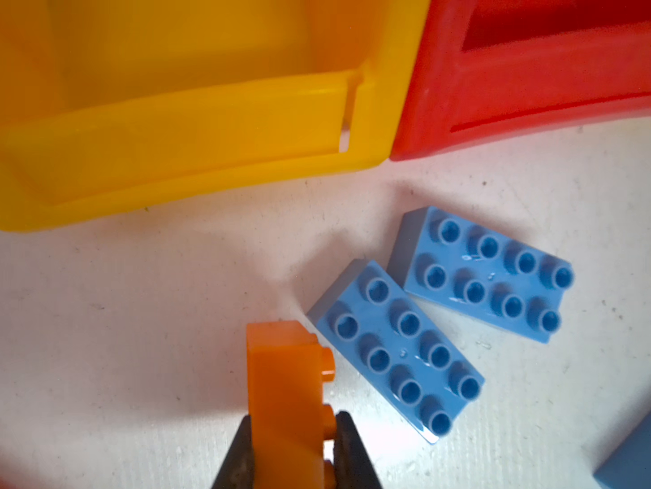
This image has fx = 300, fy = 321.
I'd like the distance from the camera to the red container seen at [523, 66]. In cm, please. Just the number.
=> 8.7
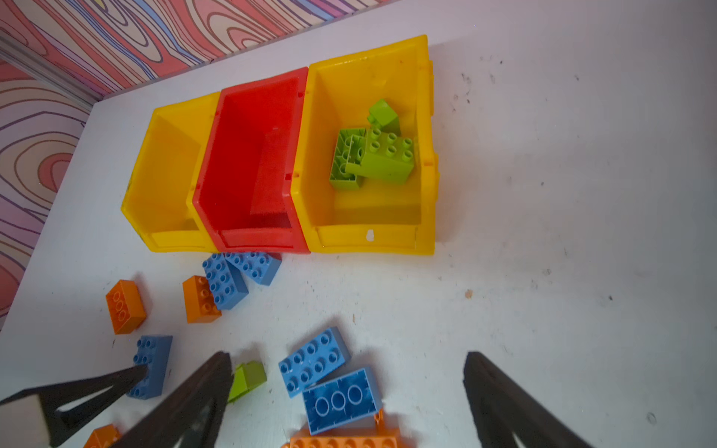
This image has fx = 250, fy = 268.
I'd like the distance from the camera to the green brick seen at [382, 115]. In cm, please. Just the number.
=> 27.0
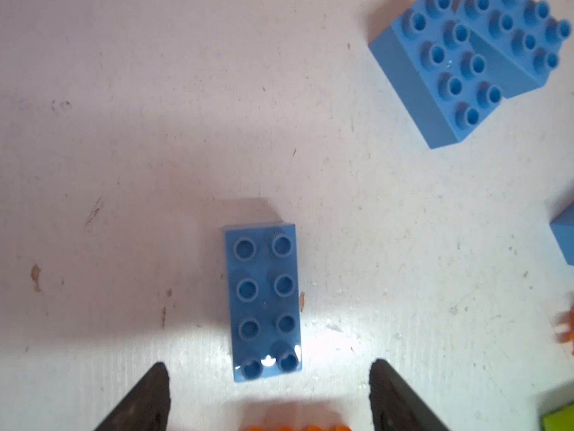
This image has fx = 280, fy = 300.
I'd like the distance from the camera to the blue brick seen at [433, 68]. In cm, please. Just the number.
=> 13.0
